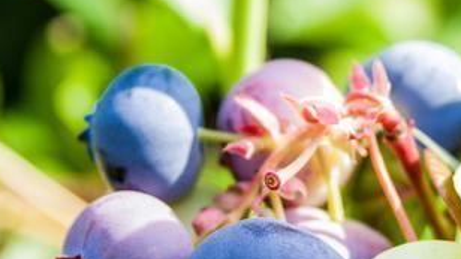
- the depth at the blueberry cluster (inches)? A rough figure will do. Don't use digits.
- Five inches
- depth of the berry stem at 389,187
[inches] A rough figure will do. Don't use digits.
- Five inches
- So is the point at 213,255 further from the camera than 3 inches, would you say? Write 1 for yes and 0 for no.
- 1
- How far does the point at 359,135 lie from the point of view of this shot (inches)? A rough figure will do. Don't use digits.
- Five inches
- Camera-to-point at 446,123 range (inches)? A rough figure will do. Don't use digits.
- Six inches
- What's the range from the camera to the point at 271,138 (inches)? A rough figure will do. Don't use digits.
- Six inches
